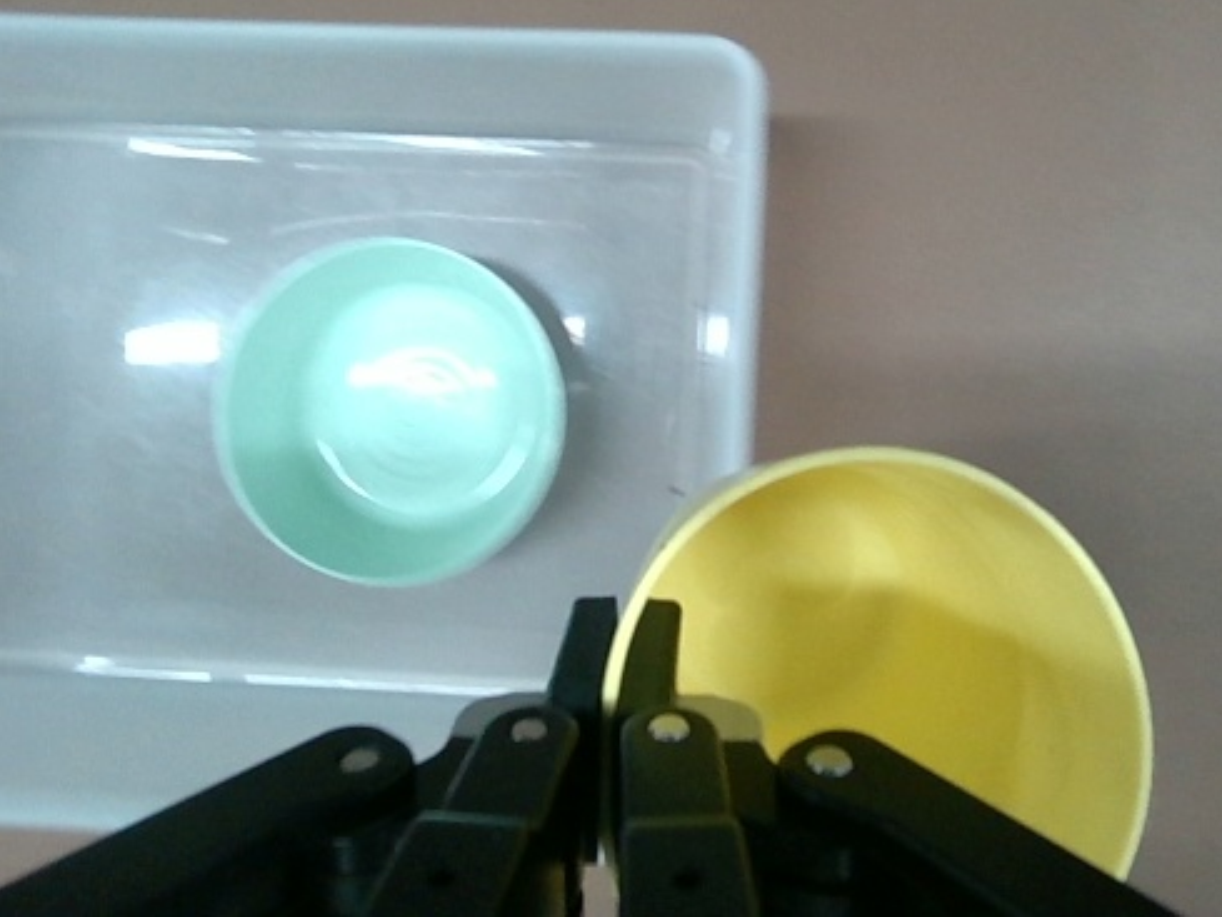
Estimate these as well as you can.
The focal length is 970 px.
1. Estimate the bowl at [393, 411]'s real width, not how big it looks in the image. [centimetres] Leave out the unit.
13.1
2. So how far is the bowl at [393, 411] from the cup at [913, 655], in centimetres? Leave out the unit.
24.7
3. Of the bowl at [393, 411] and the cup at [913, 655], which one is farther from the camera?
bowl
